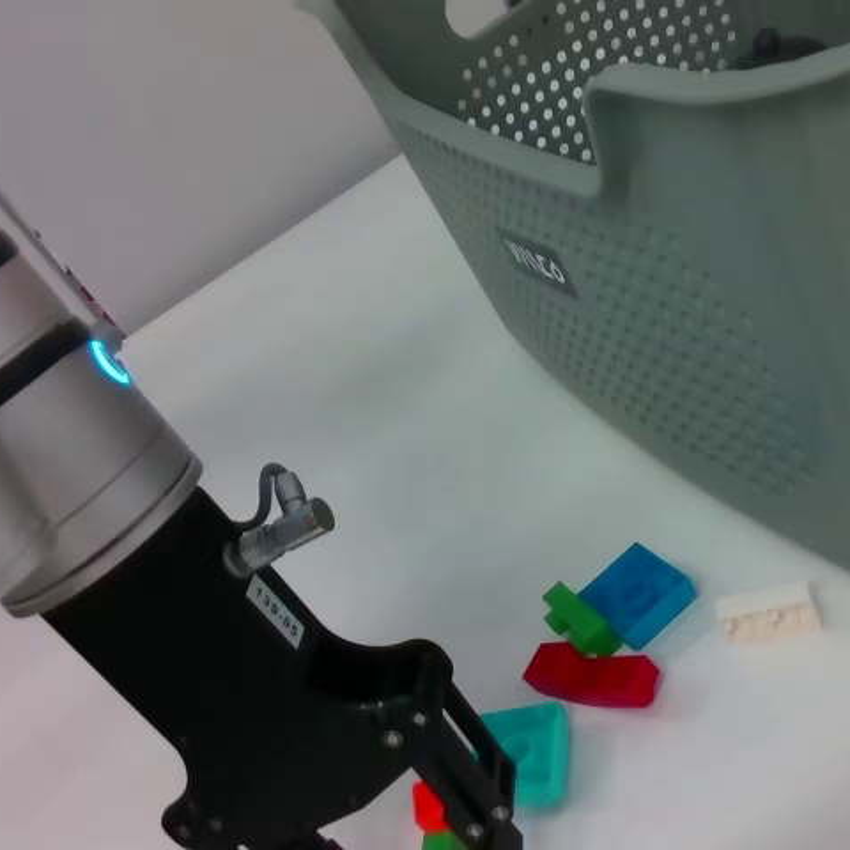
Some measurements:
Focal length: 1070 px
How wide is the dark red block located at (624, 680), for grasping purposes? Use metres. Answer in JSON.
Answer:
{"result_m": 0.016}
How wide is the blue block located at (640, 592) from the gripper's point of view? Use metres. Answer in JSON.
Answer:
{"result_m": 0.029}
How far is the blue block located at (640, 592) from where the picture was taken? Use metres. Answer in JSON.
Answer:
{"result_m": 0.382}
